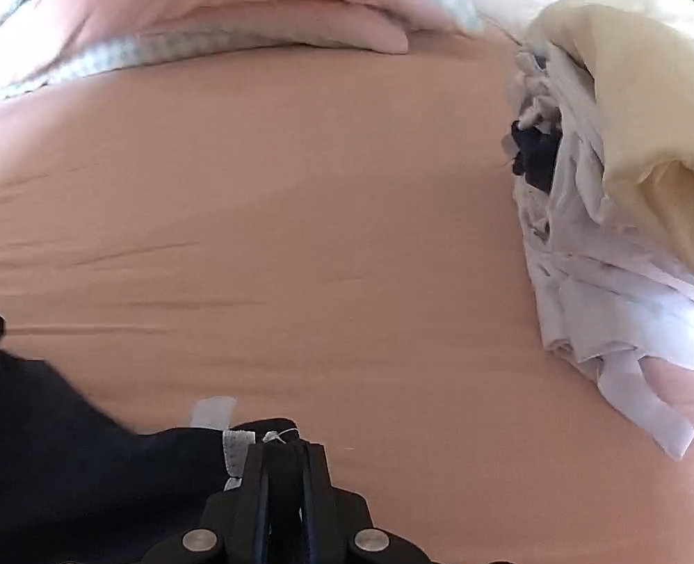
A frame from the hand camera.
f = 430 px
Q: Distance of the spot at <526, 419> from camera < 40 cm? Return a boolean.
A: true
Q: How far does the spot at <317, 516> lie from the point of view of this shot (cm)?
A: 7.4
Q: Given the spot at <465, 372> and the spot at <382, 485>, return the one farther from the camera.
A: spot at <465, 372>
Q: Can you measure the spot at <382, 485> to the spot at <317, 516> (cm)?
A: 8.2
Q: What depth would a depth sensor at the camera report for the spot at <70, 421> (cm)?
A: 15.9
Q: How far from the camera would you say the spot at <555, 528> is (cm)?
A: 13.2
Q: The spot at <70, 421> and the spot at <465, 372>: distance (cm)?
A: 18.0
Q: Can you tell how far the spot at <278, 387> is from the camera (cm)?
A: 17.7
